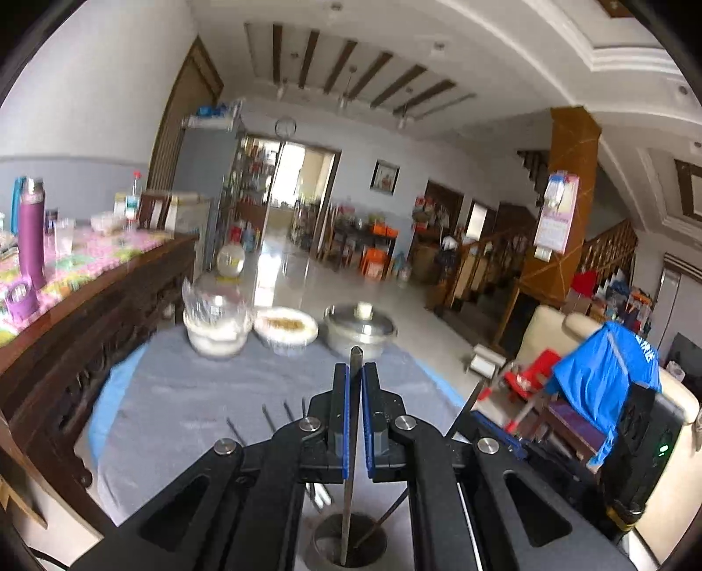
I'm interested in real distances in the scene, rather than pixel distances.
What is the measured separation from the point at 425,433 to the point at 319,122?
513.8cm

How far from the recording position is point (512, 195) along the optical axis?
4.859 metres

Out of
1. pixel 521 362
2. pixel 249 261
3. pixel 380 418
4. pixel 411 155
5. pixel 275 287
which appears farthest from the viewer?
pixel 411 155

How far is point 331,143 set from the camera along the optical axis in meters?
4.248

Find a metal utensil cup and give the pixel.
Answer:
(346, 545)

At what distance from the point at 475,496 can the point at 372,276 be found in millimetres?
4568

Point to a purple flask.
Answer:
(30, 233)

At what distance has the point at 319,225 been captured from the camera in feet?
15.918

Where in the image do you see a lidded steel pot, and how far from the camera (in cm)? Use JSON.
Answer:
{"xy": [359, 327], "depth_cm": 72.8}

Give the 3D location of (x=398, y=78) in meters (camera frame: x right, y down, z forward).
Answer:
(0.591, -2.752, 2.446)

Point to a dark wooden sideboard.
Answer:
(87, 334)

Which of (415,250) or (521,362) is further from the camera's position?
(415,250)

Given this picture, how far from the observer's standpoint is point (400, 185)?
4.840 m

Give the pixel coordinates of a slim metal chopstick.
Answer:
[354,358]

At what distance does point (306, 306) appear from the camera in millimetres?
2679

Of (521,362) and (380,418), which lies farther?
(521,362)

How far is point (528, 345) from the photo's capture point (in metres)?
1.736

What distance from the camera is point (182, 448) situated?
33.0cm

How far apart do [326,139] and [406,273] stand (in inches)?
113.85

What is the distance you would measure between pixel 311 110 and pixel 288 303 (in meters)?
3.645

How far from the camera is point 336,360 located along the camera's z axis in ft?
2.408

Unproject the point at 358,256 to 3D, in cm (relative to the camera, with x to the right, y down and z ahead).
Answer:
(14.1, -80.3, 477.2)
